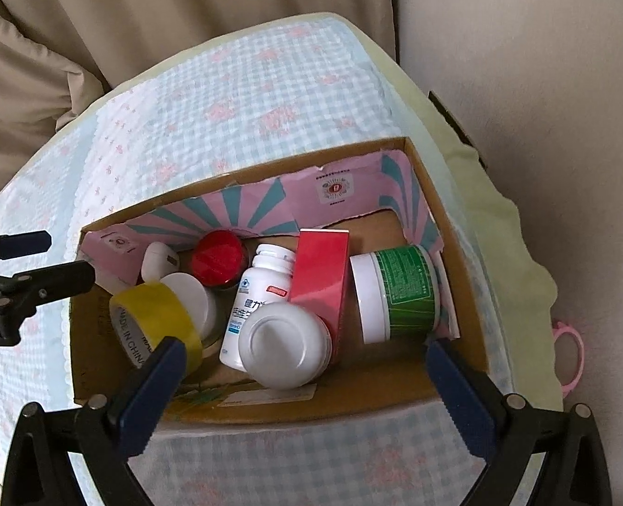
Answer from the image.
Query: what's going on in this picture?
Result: an open cardboard box holding several bottles, tubs and a red carton sits on a checked floral cloth, with dark gripper parts at the edges of the view.
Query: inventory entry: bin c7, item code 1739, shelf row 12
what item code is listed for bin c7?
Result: the item code listed for bin c7 is 1739.
Query: Range to the spot at pixel [123, 273]? Round it. Tell me briefly.
Result: Approximately 26 cm.
Query: Which is the more distant of the spot at pixel [527, 188] and the cardboard box at [451, 239]? Tell me briefly.
Result: Farther: the spot at pixel [527, 188]
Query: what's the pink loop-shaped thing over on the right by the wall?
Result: looks like a pink handle, maybe from scissors
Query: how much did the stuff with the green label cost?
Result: i can't tell the price from the photo.
Query: How far from the camera would you say the spot at pixel [287, 88] is? Round it. Tell me briefly.
Result: Somewhere near 36 cm.
